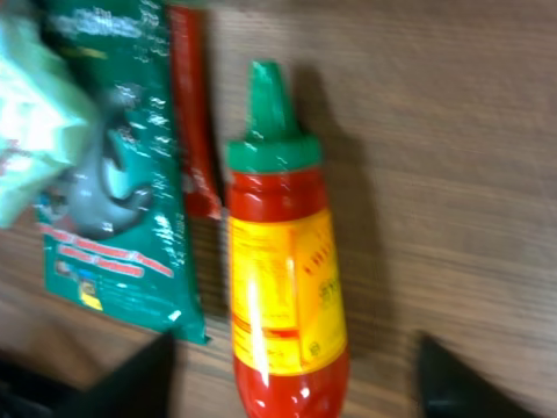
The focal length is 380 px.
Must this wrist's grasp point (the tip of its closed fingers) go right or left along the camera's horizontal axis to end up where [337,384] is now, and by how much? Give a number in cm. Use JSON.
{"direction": "right", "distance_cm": 2.3}

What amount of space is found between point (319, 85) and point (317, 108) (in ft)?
0.034

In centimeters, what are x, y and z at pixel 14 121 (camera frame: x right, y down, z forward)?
(-13.7, -4.5, 20.0)

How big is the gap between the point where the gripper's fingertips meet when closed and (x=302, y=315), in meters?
0.063

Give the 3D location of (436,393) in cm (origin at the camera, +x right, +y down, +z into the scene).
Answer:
(3.1, 3.6, 7.2)

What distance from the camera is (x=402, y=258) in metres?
0.189

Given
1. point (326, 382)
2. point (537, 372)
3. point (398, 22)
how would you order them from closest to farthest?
point (398, 22) < point (326, 382) < point (537, 372)

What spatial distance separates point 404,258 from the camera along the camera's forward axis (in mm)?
188

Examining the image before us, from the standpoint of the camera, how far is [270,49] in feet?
0.551

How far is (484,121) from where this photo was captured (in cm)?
14.9

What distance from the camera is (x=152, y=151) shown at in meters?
0.191

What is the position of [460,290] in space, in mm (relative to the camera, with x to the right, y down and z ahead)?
(91, 41, 184)

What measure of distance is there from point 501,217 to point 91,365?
0.356 meters

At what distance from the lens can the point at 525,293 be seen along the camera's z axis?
0.173 m

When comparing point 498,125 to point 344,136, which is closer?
point 498,125

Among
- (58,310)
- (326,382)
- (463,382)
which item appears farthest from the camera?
(58,310)

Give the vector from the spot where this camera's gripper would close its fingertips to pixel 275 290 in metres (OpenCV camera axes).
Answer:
(-0.005, -0.001, 0.059)

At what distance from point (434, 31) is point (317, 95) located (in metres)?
0.054

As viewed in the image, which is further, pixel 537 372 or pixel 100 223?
pixel 100 223

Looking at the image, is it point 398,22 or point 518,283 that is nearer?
point 398,22

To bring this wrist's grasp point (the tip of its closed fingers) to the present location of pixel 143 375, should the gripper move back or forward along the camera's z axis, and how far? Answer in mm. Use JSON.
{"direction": "back", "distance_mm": 25}

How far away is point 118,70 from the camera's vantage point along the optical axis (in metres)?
0.181

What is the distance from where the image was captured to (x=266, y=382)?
0.167 metres

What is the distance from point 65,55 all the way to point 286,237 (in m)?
0.143

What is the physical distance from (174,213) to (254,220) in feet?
0.227

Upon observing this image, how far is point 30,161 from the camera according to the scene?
210 millimetres

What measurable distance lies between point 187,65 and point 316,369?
149 millimetres
